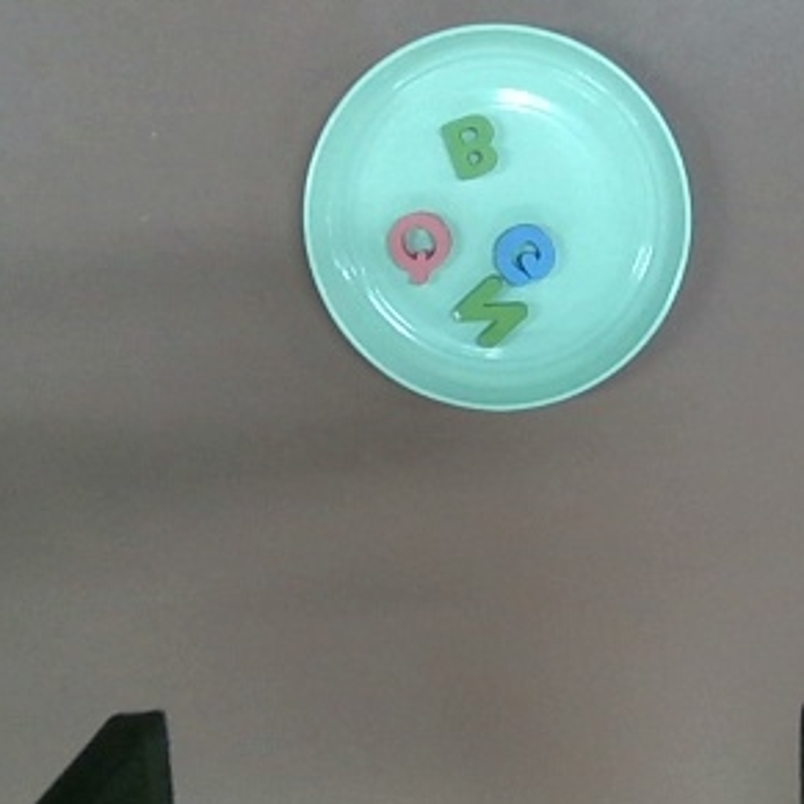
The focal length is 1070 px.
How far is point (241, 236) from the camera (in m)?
0.58
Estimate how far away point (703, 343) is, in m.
0.59
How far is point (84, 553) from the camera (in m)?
0.62
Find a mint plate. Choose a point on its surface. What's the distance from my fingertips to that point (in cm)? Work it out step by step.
Where the fingertips would meet: pixel (485, 728), depth ≈ 16.4 cm
Mint plate: pixel (357, 294), depth ≈ 56.8 cm
Forward = object depth - fingertip depth = 56.8 - 16.4 = 40.4 cm
Right of the fingertips ≈ -9.4 cm
Down from the fingertips ≈ -8.3 cm
Straight-line distance = sqrt(forward^2 + right^2 + down^2) = sqrt(40.4^2 + (-9.4)^2 + (-8.3)^2) = 42.3 cm
